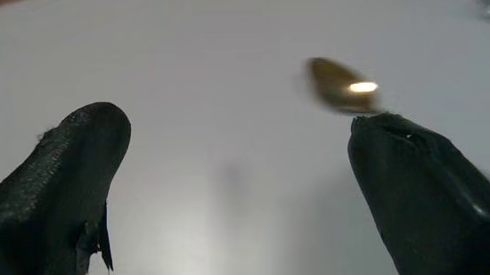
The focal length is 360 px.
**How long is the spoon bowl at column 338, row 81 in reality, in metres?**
About 0.059 metres

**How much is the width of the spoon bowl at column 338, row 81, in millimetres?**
About 29 millimetres

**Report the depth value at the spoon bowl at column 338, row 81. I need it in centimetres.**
About 23.9 centimetres

